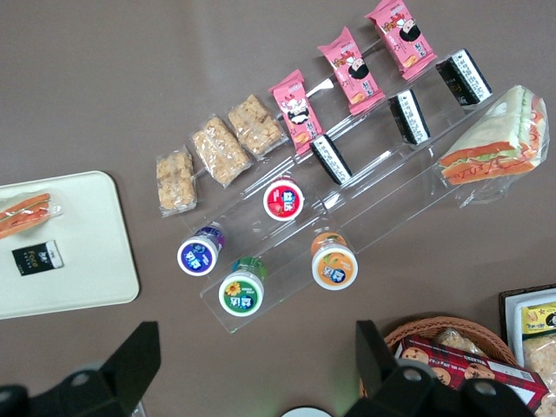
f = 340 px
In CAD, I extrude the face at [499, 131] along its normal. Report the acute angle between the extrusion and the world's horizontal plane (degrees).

Approximately 8 degrees

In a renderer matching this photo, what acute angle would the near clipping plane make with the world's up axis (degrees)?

Approximately 80 degrees

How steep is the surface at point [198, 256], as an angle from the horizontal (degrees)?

Approximately 2 degrees

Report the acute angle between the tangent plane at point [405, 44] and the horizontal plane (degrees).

Approximately 4 degrees

